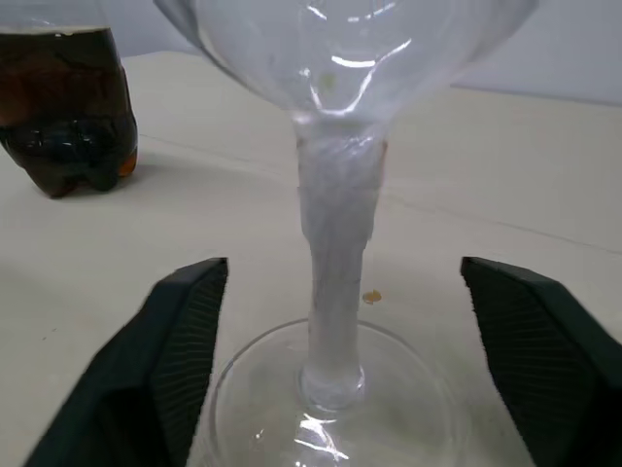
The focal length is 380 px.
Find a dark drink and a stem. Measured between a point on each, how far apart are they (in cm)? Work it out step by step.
Dark drink: pixel (71, 97), depth ≈ 21.7 cm
Stem: pixel (335, 244), depth ≈ 8.3 cm
Gap across the image ≈ 16.2 cm
Depth gap = 21.7 - 8.3 = 13.4 cm
Distance = √(gap across the image² + depth gap²) = √(16.2² + 13.4²) = 21.0 cm
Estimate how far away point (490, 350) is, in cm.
8.8
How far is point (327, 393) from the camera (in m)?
0.120
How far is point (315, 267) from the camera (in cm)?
8.9
